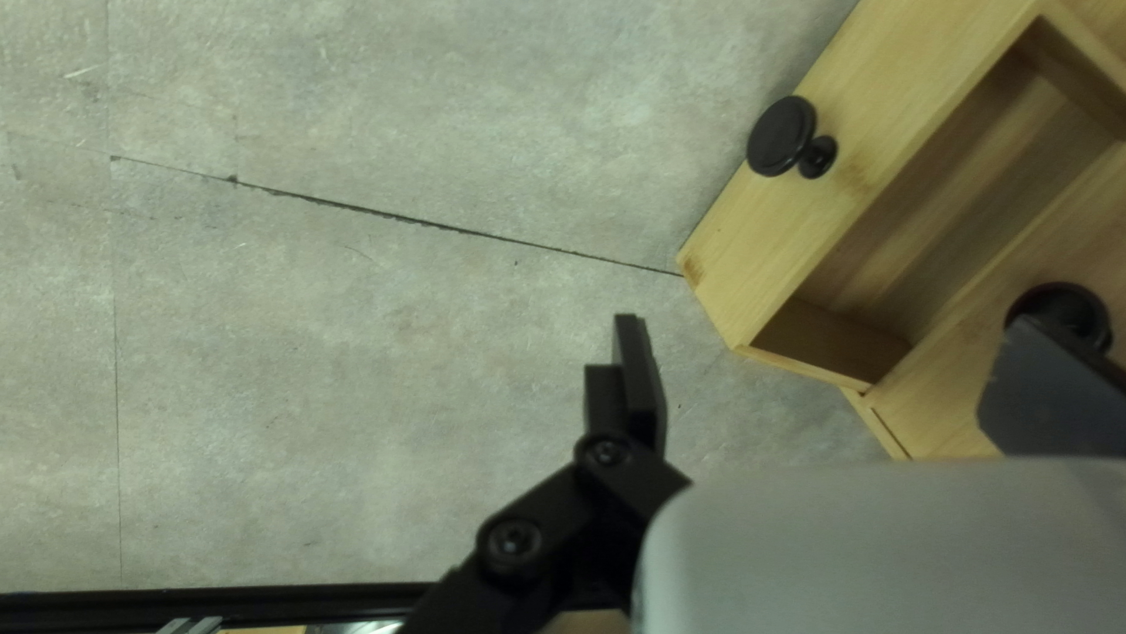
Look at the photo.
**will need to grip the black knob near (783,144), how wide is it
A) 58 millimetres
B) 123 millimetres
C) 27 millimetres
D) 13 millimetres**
C) 27 millimetres

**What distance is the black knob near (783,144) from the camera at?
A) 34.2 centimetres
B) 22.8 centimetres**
B) 22.8 centimetres

